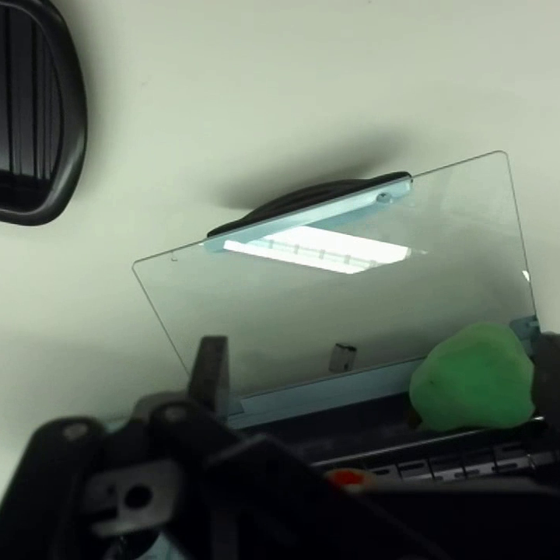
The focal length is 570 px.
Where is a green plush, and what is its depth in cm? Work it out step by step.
Location: (471, 379)
Endpoints: (468, 326), (473, 426)
Apparent span = √((473 - 468)² + (426 - 326)²) = 100 px
Physical span ≈ 6.3 cm
Distance from the camera = focal length · physical span / apparent span = 570 · 6.3 / 100 = 35.9 cm
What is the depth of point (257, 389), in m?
0.477
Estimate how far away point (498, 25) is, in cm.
33.3
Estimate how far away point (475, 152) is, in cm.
36.9
